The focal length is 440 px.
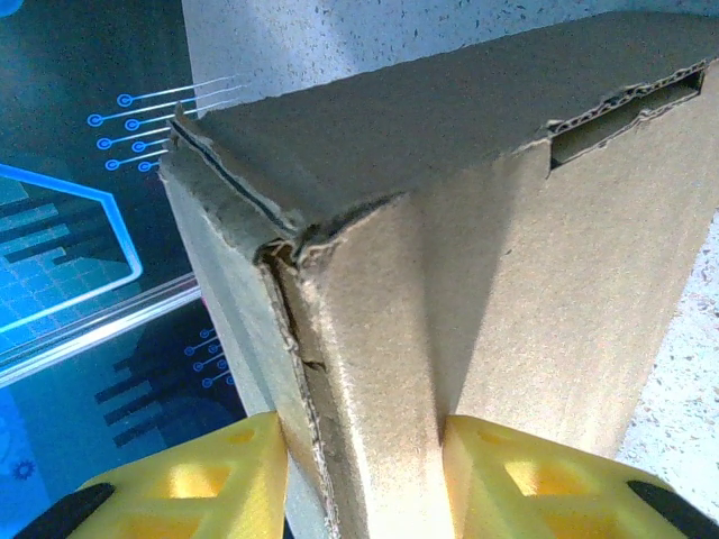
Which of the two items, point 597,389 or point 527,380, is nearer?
point 527,380

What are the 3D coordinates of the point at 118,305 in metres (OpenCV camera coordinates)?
(-0.454, 0.060, 0.817)

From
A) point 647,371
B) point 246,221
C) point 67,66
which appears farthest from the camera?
point 67,66

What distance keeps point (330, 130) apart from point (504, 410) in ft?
0.270

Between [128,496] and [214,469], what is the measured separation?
0.014 meters

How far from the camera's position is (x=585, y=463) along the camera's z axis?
0.069m

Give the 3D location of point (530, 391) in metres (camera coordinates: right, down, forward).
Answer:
(0.047, 0.032, 0.120)

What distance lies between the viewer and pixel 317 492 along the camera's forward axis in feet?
0.294

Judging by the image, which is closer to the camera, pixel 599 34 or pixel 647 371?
pixel 599 34

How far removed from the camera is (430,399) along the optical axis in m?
0.086

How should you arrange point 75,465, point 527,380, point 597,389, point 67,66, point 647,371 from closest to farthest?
point 527,380 → point 597,389 → point 647,371 → point 67,66 → point 75,465

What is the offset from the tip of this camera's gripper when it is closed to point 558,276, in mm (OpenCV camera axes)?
(45, -34, 10)

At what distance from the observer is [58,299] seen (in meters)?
0.722

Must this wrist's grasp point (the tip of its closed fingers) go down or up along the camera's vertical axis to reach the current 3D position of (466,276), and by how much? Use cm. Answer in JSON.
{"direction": "up", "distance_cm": 3.4}

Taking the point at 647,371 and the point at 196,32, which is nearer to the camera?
the point at 647,371

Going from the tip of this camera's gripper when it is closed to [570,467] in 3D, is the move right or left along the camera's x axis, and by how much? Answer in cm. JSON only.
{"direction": "right", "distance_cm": 3.2}

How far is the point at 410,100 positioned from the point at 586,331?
0.283 feet

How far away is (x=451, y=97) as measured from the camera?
0.093 metres

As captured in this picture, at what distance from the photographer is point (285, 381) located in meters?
0.074

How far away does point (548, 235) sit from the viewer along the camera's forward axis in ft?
0.299

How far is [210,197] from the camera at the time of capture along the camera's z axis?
0.226 ft

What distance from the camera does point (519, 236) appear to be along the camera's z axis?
0.084 m

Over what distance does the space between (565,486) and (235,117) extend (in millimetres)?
90

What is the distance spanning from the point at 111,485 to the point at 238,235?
0.137ft

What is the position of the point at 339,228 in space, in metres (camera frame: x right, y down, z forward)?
(-0.003, -0.006, 0.057)

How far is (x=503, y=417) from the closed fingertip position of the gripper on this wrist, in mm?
43

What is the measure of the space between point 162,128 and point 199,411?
1.581 ft
